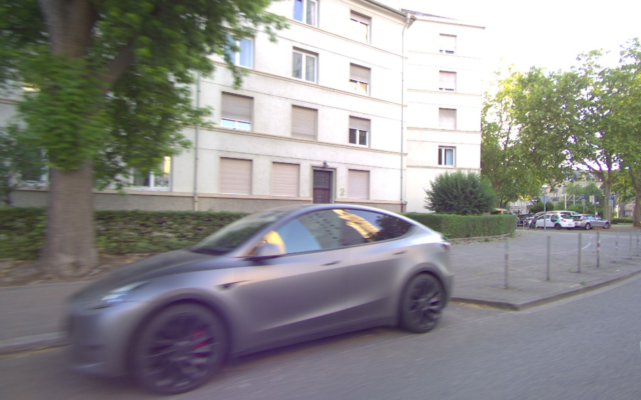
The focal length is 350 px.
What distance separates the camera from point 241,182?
56.4 ft

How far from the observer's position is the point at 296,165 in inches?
739

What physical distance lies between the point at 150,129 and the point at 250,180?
7.94 meters

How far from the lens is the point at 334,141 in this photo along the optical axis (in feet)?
65.0

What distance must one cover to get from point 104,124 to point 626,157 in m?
42.3

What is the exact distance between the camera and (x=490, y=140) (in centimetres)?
4904

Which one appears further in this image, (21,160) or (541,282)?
(21,160)

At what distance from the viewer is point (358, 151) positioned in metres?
20.7

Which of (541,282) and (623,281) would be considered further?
(623,281)

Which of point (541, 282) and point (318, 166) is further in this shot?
point (318, 166)

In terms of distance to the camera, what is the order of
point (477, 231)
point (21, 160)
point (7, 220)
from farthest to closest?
point (477, 231) > point (21, 160) > point (7, 220)

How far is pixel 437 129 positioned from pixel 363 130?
1009 centimetres

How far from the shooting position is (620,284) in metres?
7.34

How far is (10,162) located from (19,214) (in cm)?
409

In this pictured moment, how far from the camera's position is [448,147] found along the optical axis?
29878 mm

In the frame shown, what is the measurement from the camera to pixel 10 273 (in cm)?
632

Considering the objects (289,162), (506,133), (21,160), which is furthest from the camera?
(506,133)

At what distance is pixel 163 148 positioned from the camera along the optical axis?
8.27 m

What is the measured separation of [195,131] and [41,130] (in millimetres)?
10001

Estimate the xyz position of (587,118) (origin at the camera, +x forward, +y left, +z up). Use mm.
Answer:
(34778, -26352, 7683)

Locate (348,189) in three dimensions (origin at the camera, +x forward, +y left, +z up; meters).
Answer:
(20.60, -1.65, 0.61)

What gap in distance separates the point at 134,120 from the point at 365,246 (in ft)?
21.6

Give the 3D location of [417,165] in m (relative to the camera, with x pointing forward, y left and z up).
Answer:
(28.48, -7.87, 2.68)
